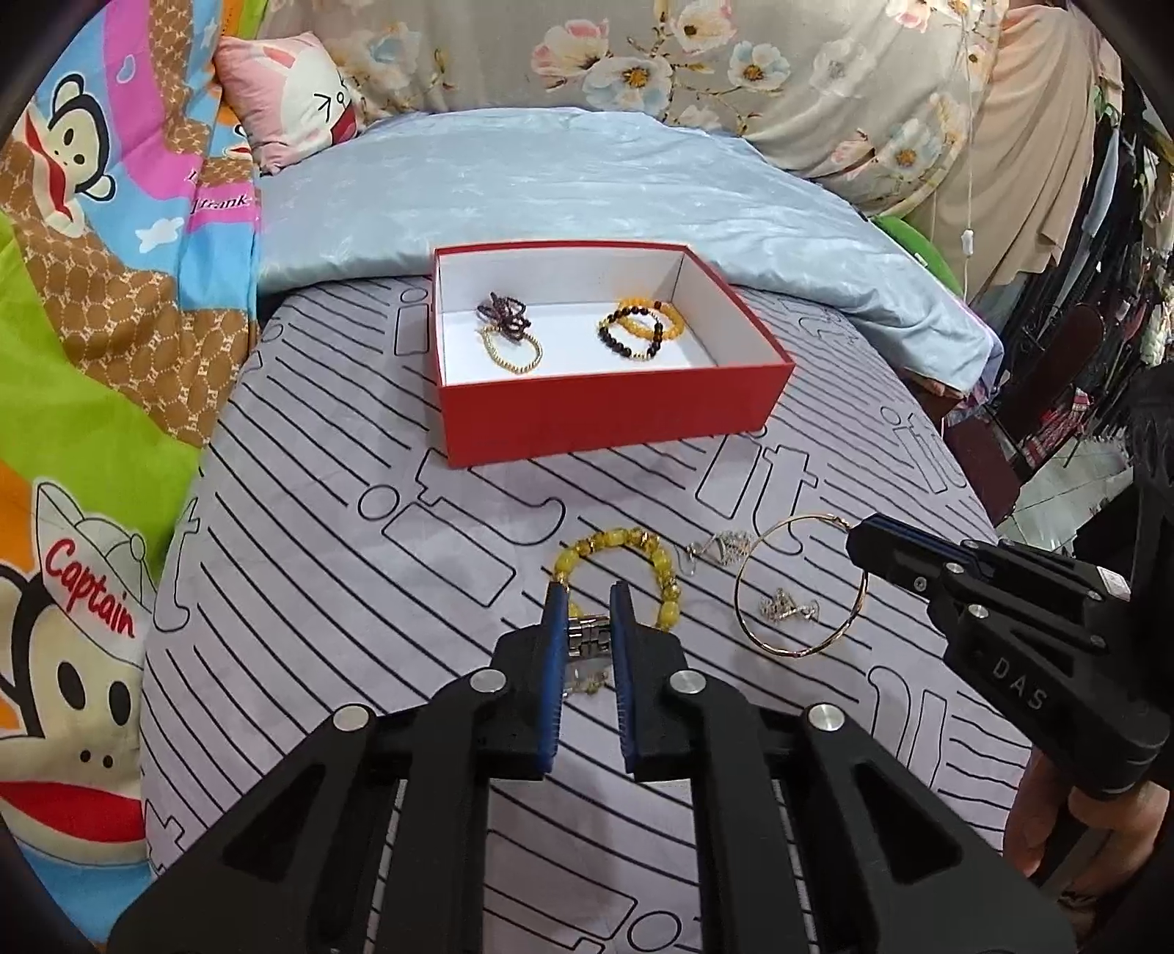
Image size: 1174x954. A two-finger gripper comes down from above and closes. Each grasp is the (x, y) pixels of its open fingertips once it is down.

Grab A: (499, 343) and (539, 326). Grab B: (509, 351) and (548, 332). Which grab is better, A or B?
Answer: A

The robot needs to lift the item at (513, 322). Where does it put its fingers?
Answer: [[476, 330], [542, 318]]

